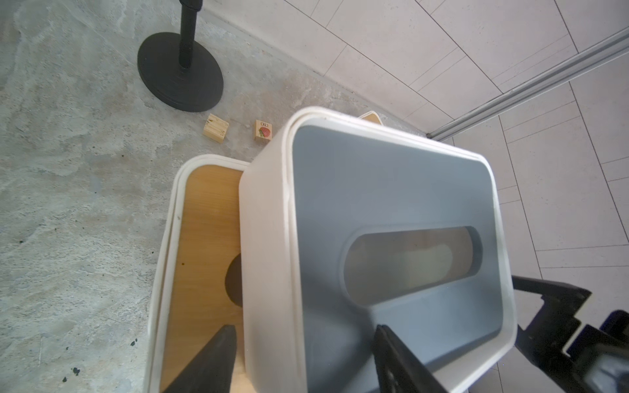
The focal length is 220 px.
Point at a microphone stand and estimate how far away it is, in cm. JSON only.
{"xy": [180, 71], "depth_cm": 31.8}
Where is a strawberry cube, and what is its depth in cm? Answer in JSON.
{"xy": [263, 129], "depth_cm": 37.0}
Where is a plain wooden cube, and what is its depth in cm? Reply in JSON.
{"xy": [215, 131], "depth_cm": 32.5}
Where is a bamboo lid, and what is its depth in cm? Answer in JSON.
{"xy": [204, 238], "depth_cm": 10.9}
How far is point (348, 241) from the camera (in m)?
0.090
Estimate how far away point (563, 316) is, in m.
0.178
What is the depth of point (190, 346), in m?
0.100
